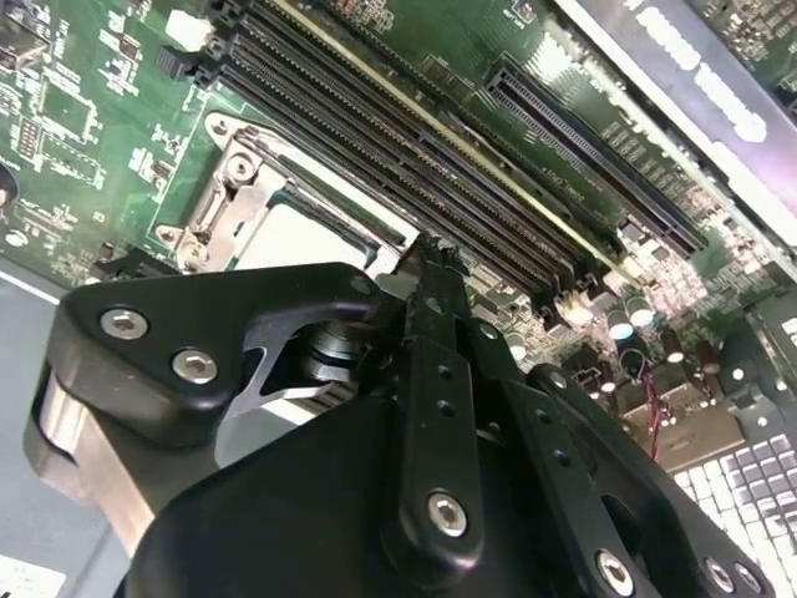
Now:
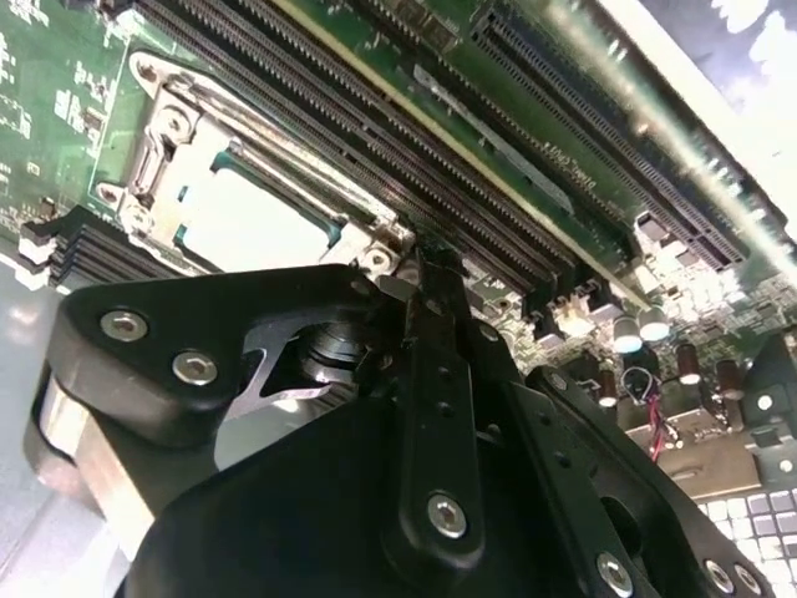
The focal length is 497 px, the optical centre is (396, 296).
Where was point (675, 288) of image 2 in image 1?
[654, 280]
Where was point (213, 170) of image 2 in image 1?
[268, 206]
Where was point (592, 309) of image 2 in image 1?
[591, 298]
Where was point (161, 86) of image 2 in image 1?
[232, 138]
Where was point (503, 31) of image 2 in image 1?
[512, 84]
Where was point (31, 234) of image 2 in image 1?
[99, 272]
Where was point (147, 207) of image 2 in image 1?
[204, 243]
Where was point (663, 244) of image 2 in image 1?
[641, 243]
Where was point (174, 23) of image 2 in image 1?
[249, 88]
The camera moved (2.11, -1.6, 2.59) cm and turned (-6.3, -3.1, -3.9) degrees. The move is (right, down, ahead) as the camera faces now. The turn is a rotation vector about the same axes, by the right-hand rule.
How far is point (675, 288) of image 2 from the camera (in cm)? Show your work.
Match in image 1: (654, 280)
Lens distortion: small
Corrected for the turn = (654, 280) rotated by (6.3, 3.1, 3.9) degrees = (694, 243)
Parallax in y = 243 - 288 = -45 px
Pixels from centre = 243 - 296 = -53 px
Depth = (focal length * move down - pixels from centre * move ahead) / parallax = (497 * (-1.6) - (-53) * 2.59) / (-45) = (-795.2 - (-137.27)) / (-45) = -657.93 / (-45) = 14.6 cm
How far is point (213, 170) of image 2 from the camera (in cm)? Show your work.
Match in image 1: (268, 206)
Lens distortion: small
Corrected for the turn = (268, 206) rotated by (6.3, 3.1, 3.9) degrees = (302, 142)
Parallax in x = 302 - 213 = 89 px
Pixels from centre = 302 - 396 = -94 px
Depth = (focal length * move right - pixels from centre * move ahead) / parallax = (497 * 2.11 - (-94) * 2.59) / 89 = (1048.67 - (-243.46)) / 89 = 1292.13 / 89 = 14.5 cm
